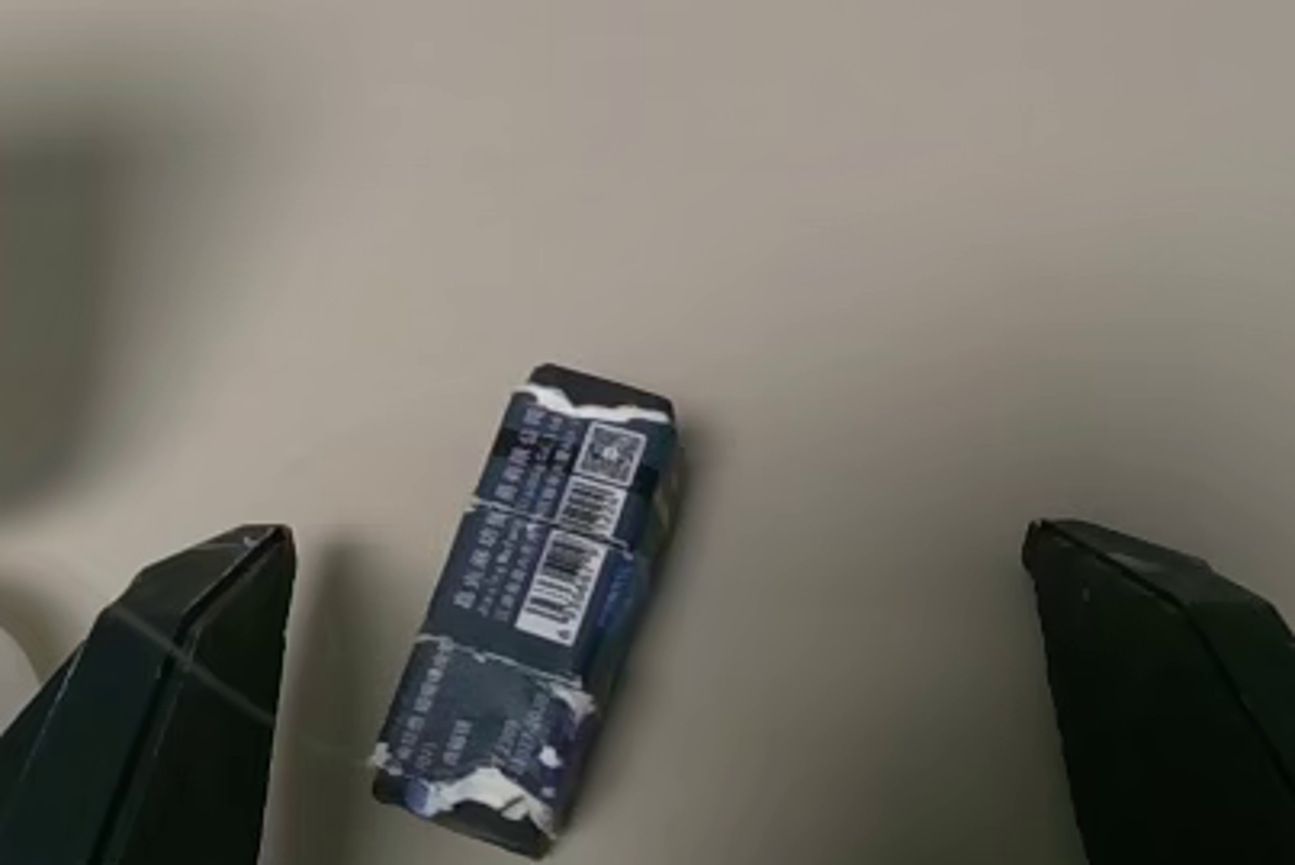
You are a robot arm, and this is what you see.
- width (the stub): 0.018 meters
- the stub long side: 0.045 meters
